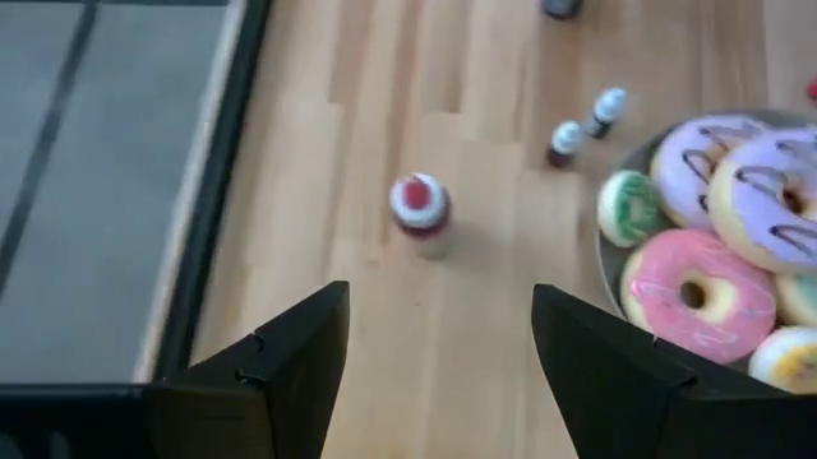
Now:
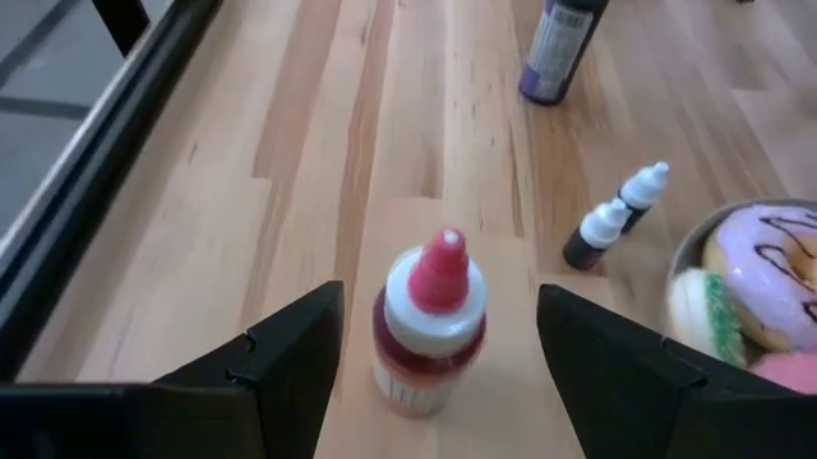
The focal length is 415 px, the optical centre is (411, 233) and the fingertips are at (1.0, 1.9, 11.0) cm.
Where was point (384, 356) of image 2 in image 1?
[401, 228]
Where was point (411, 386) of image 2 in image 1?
[417, 241]
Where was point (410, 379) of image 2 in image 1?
[414, 239]
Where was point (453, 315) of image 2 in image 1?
[426, 211]
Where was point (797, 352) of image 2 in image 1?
[686, 228]
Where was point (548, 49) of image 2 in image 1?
out of view
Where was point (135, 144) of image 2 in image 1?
[248, 89]
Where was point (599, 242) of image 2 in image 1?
[564, 151]
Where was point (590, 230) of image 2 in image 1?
[556, 143]
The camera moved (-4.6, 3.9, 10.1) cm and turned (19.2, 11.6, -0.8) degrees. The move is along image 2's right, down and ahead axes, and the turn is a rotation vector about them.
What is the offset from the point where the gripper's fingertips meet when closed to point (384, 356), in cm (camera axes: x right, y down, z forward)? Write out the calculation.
Same point in image 1: (401, 228)
Lens distortion: small
Without the rotation = (401, 228) rotated by (-19.2, -11.6, 0.8) degrees = (311, 374)
Shift in x = 311 - 384 = -73 px
Pixels from centre = 311 - 411 = -100 px
Depth = (focal length * move right - pixels from centre * move ahead) / shift = (415 * (-4.6) - (-100) * 10.1) / (-73) = (-1909 - (-1010)) / (-73) = -899 / (-73) = 12.3 cm
Right of the camera = (x - centre x) * depth / focal length = (384 - 411) * 12.3 / 415 = -0.8 cm
Down from the camera = (y - centre y) * depth / focal length = (356 - 233) * 12.3 / 415 = 3.6 cm
From the fingertips = (right, down, depth) - fingertips = (-0.8, 3.6, 12.3) - (1.0, 1.9, 11.0) = (-1.8, 1.7, 1.3) cm
Would the fingertips close on that exact spot? no
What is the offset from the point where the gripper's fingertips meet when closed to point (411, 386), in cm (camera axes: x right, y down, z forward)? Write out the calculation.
Same point in image 1: (417, 241)
Lens distortion: small
Without the rotation = (417, 241) rotated by (-19.2, -11.6, 0.8) degrees = (328, 388)
Shift in x = 328 - 411 = -83 px
Pixels from centre = 328 - 411 = -83 px
Depth = (focal length * move right - pixels from centre * move ahead) / shift = (415 * (-4.6) - (-83) * 10.1) / (-83) = (-1909 - (-838.3)) / (-83) = -1070.7 / (-83) = 12.9 cm
Right of the camera = (x - centre x) * depth / focal length = (411 - 411) * 12.9 / 415 = 0.0 cm
Down from the camera = (y - centre y) * depth / focal length = (386 - 233) * 12.9 / 415 = 4.8 cm
From the fingertips = (right, down, depth) - fingertips = (0.0, 4.8, 12.9) - (1.0, 1.9, 11.0) = (-1.0, 2.9, 1.9) cm
Would the fingertips close on that exact spot? no
